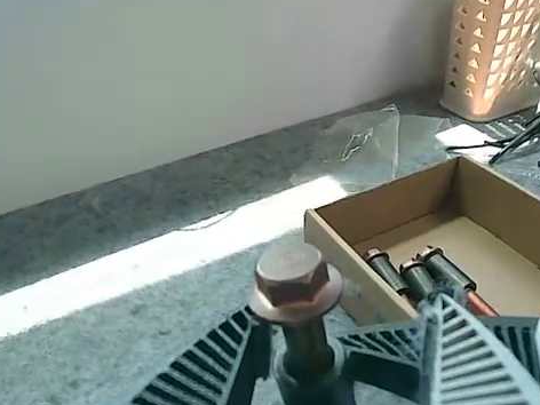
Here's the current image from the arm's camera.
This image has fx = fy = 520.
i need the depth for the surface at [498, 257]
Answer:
Somewhere near 38.4 cm.
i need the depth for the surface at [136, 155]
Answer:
Somewhere near 51.0 cm.
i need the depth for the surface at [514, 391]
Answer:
Somewhere near 9.1 cm.
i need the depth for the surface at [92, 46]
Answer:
Somewhere near 44.5 cm.
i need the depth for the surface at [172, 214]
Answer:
Somewhere near 45.7 cm.
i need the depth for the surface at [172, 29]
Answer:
Somewhere near 47.1 cm.
